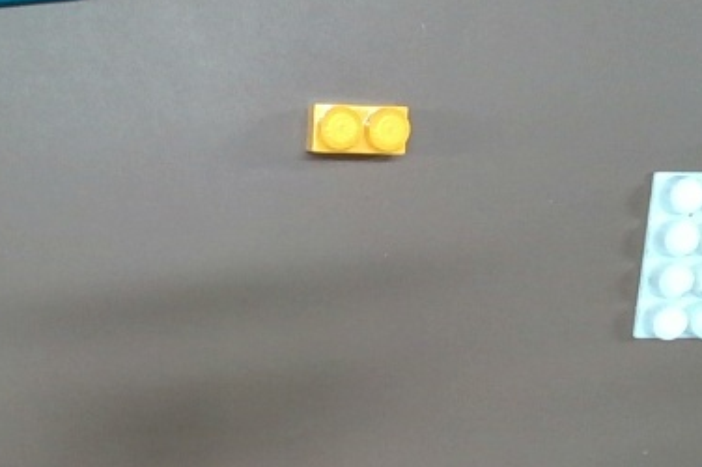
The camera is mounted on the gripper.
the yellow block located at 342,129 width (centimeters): 3.1
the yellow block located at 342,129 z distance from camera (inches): 18.1
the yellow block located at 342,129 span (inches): 2.5
